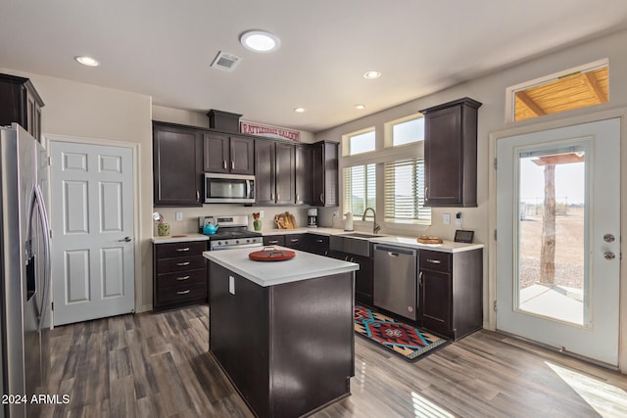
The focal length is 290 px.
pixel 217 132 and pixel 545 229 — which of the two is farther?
pixel 217 132

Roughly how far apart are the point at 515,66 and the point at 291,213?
3878 millimetres

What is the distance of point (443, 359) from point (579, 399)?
88 centimetres

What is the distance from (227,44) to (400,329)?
10.8 ft

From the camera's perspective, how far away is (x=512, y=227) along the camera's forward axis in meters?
2.98

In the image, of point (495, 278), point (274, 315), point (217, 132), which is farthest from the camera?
point (217, 132)

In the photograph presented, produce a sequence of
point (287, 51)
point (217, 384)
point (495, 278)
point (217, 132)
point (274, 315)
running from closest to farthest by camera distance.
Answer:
point (274, 315)
point (217, 384)
point (287, 51)
point (495, 278)
point (217, 132)

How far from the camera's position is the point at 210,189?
13.9 ft

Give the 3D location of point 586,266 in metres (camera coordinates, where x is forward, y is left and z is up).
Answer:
(2.52, -2.37, -0.50)

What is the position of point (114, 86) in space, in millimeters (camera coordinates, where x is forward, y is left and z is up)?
(3410, 2351, 1444)

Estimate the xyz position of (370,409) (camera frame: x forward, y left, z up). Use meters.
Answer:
(1.91, -0.38, -1.33)

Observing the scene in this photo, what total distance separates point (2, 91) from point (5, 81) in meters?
0.09

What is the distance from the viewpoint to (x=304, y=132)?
571cm

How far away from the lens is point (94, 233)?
135 inches

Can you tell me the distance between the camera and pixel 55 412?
1891 mm

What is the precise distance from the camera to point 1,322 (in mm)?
1330

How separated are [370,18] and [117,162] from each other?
327 cm

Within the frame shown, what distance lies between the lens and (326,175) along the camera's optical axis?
5121 mm

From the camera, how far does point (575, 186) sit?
2.58 m

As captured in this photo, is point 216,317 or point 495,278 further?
point 495,278

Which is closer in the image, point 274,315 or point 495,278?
point 274,315

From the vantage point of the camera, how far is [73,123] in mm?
3301

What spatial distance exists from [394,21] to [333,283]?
6.59 ft
